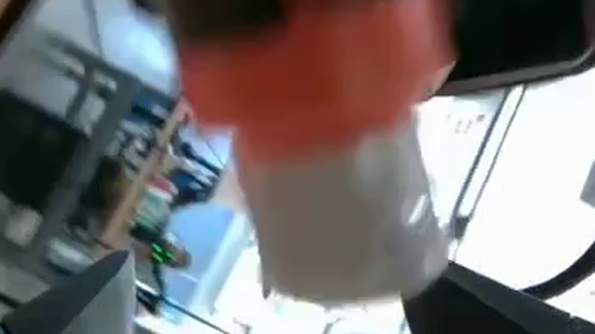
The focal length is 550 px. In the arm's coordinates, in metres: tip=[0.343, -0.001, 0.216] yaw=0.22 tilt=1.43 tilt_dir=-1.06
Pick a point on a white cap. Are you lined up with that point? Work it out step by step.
White cap: pixel (343, 223)
Going straight down, the gripper lands: left of the image
Gap right in the image ~ 0.015 m
Gap up in the image ~ 0.042 m
Image right, in the arm's axes = (cos(yaw), sin(yaw)) = (cos(0.22), sin(0.22)) = (0.976, 0.218)
Image up, in the arm's axes = (-sin(yaw), cos(yaw)) = (-0.218, 0.976)
Move = gap right * image right + gap up * image up = 0.015 * (0.976, 0.218) + 0.042 * (-0.218, 0.976) = (0.005, 0.044) m
Goal = tip + move = (0.343, -0.001) + (0.005, 0.044) = (0.348, 0.043) m
Length of the move = sqrt(0.005**2 + 0.044**2) = 0.044 m
Lined up (within 0.02 m)? 0.044 >= 0.02, so no
